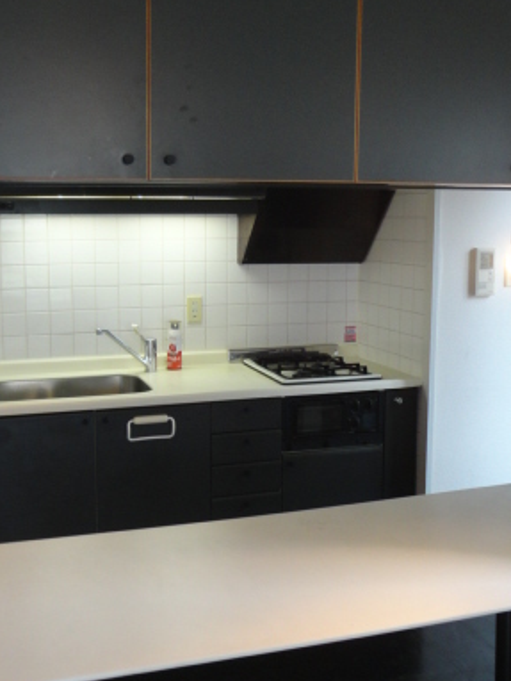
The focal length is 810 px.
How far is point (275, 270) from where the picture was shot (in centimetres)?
428

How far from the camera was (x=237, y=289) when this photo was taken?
4.22 m

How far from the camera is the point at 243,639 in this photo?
5.42ft

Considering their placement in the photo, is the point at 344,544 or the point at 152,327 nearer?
the point at 344,544

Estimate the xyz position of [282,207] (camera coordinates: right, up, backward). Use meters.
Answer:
(0.13, 0.65, -3.94)

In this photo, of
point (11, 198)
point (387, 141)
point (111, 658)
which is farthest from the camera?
point (11, 198)

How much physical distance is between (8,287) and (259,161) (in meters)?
2.28

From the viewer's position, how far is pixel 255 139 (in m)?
1.86

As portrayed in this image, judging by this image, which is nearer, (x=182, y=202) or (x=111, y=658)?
(x=111, y=658)

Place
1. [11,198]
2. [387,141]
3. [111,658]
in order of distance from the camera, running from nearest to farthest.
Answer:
[111,658] → [387,141] → [11,198]

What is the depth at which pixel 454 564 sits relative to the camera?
2.06 metres

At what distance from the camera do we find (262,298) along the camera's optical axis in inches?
169

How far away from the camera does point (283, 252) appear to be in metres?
4.16

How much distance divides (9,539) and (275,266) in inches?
74.6

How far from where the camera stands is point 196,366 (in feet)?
13.6

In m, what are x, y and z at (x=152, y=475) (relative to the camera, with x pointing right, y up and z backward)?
(-0.45, -0.58, -3.55)

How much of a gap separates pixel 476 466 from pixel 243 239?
1.60 meters

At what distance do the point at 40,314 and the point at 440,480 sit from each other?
209cm

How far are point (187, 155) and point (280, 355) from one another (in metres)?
2.48

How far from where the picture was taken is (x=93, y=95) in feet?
5.61

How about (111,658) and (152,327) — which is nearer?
(111,658)

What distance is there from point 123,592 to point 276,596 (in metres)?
0.34

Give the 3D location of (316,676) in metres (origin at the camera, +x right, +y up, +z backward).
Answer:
(0.21, -1.19, -2.95)
